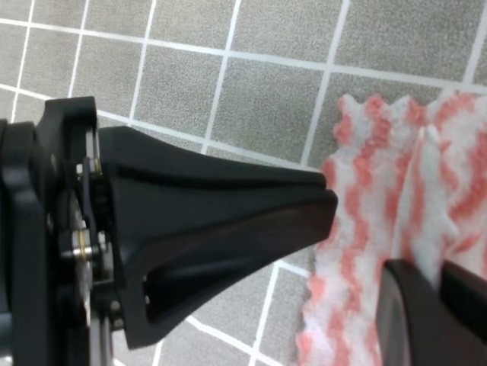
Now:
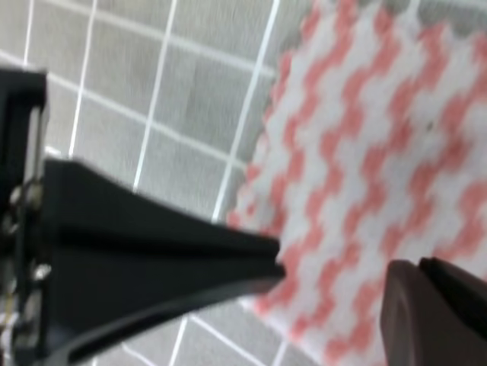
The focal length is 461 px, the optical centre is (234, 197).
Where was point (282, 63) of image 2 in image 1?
[328, 163]
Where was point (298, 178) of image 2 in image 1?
[354, 278]
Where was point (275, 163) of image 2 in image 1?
[326, 263]
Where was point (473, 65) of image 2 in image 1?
out of view
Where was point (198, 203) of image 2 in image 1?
[242, 308]
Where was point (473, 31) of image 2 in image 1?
out of view
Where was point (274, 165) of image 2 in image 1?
[326, 264]
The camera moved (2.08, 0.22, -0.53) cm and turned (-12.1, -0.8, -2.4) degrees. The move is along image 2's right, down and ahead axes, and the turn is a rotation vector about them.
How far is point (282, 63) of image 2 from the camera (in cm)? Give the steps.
Match in image 1: (328, 163)
Lens distortion: small
With the camera's turn undone = (328, 163) rotated by (12.1, 0.8, 2.4) degrees = (342, 66)
Shift in x = 342 - 282 = 60 px
Pixels from centre = 342 - 234 = 108 px
Depth = (focal length * move right - pixels from centre * move ahead) / shift = (461 * 2.08 - 108 * (-0.53)) / 60 = (958.88 - (-57.24)) / 60 = 1016.12 / 60 = 16.9 cm
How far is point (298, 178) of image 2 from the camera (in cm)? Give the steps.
Match in image 1: (354, 278)
Lens distortion: small
With the camera's turn undone = (354, 278) rotated by (12.1, 0.8, 2.4) degrees = (358, 185)
Shift in x = 358 - 298 = 60 px
Pixels from centre = 358 - 234 = 124 px
Depth = (focal length * move right - pixels from centre * move ahead) / shift = (461 * 2.08 - 124 * (-0.53)) / 60 = (958.88 - (-65.72)) / 60 = 1024.6 / 60 = 17.1 cm
